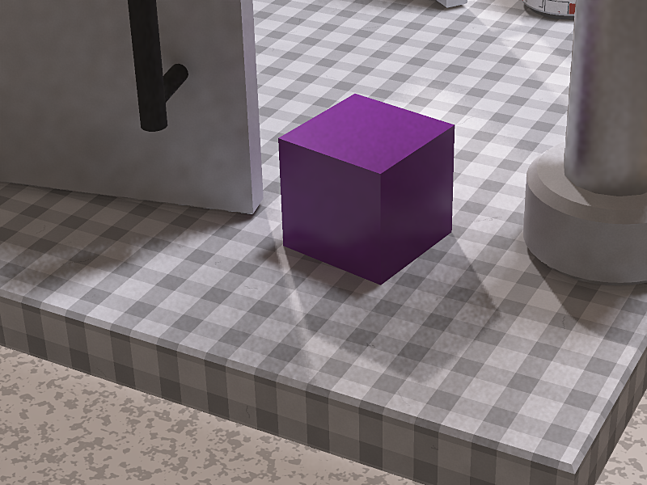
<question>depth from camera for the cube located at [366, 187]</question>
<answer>21.3 inches</answer>
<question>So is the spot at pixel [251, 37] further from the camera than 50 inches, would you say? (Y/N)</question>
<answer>N</answer>
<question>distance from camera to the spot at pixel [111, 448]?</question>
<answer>57.6 inches</answer>
